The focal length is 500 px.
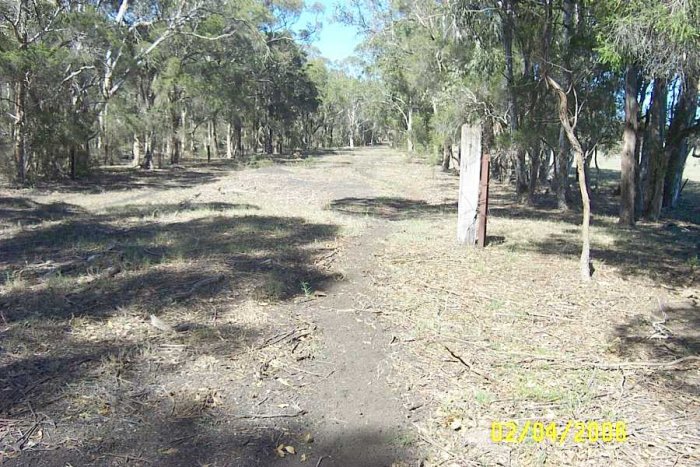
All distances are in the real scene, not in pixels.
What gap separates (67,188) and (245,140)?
142ft

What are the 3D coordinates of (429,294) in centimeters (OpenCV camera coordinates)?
(97, 74, 610)

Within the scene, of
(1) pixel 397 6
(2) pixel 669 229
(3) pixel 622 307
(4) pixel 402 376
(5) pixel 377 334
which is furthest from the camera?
(1) pixel 397 6

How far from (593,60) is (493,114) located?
12.4 feet

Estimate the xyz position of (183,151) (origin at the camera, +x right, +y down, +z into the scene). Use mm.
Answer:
(-16336, -8045, 49250)

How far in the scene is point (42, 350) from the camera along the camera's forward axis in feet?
14.4

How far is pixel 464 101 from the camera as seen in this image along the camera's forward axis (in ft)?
49.2

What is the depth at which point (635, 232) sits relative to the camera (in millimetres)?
11453

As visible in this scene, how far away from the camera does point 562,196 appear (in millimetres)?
15711

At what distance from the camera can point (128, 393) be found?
12.2ft

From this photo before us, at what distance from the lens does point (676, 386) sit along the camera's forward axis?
3.92 metres

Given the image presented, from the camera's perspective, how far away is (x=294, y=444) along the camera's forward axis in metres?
3.22

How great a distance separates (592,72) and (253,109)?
92.2 ft

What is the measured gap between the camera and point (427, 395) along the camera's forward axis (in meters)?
3.83

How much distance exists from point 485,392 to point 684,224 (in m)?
13.2

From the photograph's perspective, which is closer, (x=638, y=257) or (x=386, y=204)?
(x=638, y=257)

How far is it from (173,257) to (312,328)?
3.36 m

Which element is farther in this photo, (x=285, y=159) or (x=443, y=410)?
(x=285, y=159)

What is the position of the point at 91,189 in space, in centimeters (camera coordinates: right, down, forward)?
(-930, -158, 1806)

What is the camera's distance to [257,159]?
38.9 metres

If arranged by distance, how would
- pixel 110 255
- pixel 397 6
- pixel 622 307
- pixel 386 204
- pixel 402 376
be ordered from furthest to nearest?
1. pixel 397 6
2. pixel 386 204
3. pixel 110 255
4. pixel 622 307
5. pixel 402 376

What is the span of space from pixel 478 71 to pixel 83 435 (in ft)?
45.4

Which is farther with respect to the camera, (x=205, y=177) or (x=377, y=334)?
(x=205, y=177)
